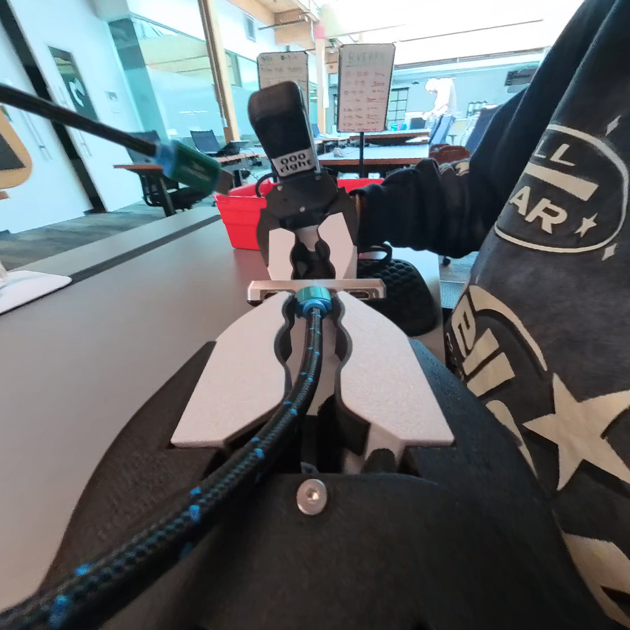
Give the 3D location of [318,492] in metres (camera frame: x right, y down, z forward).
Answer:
(0.001, 0.034, 0.051)

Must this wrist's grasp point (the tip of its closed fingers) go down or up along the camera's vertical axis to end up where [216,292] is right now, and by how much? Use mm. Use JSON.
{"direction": "up", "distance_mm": 23}

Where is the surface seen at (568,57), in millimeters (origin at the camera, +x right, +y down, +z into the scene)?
(196, -199, 204)

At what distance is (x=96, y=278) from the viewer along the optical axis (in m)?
0.452

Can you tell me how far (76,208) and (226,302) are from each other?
5302 mm

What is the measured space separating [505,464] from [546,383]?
108 millimetres

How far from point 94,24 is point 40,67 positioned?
135.1cm

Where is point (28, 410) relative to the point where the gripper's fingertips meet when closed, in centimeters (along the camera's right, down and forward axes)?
(-24.6, 9.2, 8.4)

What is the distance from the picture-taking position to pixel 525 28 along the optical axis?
4209mm

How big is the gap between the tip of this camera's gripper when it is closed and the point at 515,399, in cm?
13.1

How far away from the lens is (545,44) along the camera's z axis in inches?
167.28

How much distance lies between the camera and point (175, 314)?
1.135ft

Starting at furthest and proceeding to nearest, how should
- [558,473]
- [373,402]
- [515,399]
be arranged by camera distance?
[515,399]
[558,473]
[373,402]

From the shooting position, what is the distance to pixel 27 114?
3360 millimetres

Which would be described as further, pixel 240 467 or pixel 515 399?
pixel 515 399

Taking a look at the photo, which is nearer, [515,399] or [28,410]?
[515,399]

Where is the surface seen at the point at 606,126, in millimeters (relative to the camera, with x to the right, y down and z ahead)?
(145, -94, 131)

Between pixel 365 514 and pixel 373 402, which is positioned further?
pixel 373 402

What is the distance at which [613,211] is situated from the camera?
123 millimetres

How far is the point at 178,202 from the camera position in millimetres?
2717

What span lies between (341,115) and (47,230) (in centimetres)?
424.3

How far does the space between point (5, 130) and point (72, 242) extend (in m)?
3.515

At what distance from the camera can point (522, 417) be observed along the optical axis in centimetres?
14.7

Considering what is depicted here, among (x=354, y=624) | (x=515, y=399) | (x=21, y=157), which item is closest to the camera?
(x=354, y=624)

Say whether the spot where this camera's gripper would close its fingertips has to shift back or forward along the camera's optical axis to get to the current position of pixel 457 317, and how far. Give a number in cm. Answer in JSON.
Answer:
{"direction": "forward", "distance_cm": 9.6}

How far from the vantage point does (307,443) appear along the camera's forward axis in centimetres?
17.7

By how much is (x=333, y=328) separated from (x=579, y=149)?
8.89 inches
